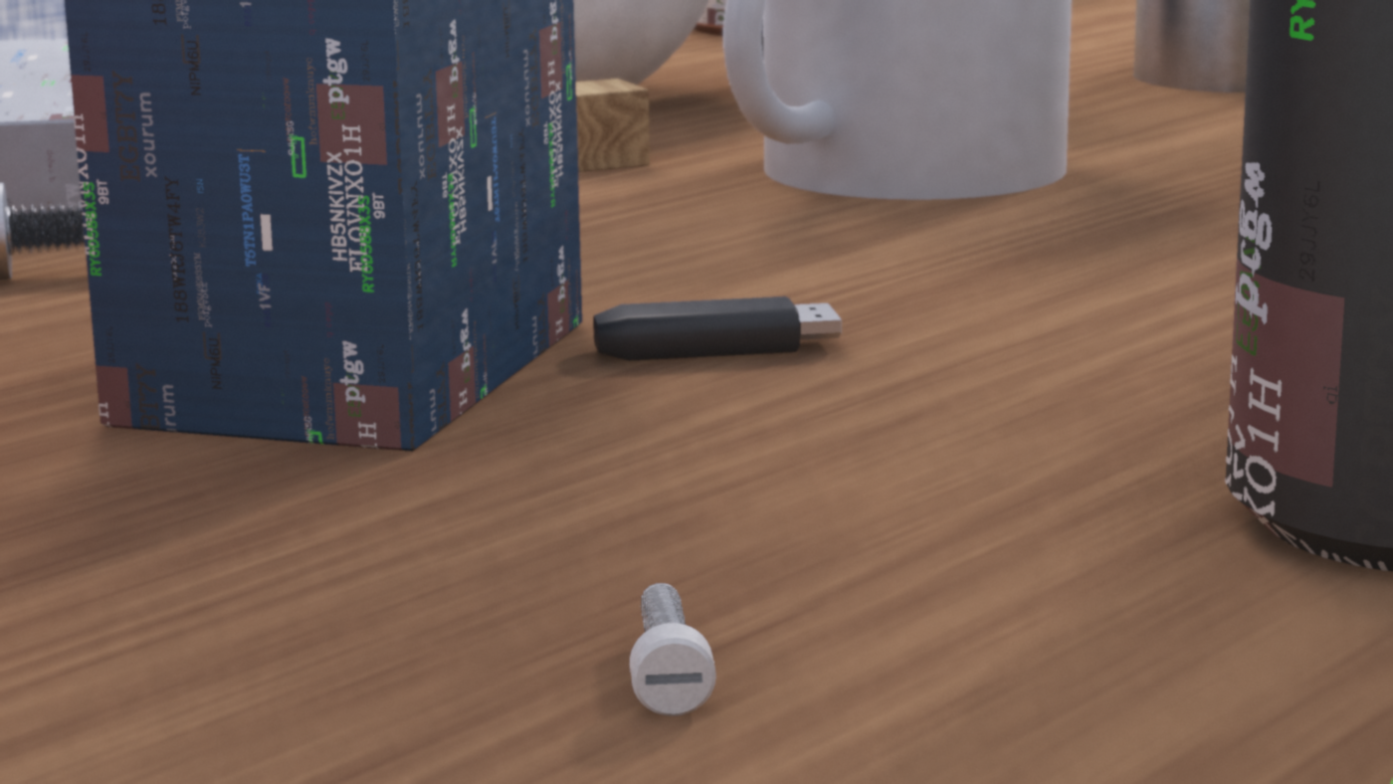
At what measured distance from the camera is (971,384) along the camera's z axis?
18.88 inches

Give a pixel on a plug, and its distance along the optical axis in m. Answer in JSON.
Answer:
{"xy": [711, 327], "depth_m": 0.497}

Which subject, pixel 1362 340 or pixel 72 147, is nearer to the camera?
pixel 1362 340

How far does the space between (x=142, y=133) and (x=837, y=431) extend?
138mm

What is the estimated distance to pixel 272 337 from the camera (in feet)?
1.45

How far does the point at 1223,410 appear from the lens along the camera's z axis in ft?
1.51

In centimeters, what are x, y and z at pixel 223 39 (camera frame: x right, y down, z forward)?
(-8.4, -6.3, 42.9)

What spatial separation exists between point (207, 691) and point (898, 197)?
35.0 centimetres

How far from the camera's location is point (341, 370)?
0.44 m

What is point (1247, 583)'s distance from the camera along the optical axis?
0.37 metres

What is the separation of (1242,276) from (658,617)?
0.11 meters

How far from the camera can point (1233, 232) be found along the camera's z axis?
1.992ft

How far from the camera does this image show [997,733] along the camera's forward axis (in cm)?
32.1

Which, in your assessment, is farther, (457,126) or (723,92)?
(723,92)

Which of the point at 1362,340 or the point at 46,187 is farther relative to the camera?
the point at 46,187

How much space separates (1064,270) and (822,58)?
11.3 cm

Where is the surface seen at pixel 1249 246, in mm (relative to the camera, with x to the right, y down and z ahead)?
(87, -23, 381)

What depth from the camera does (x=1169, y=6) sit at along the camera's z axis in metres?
0.81
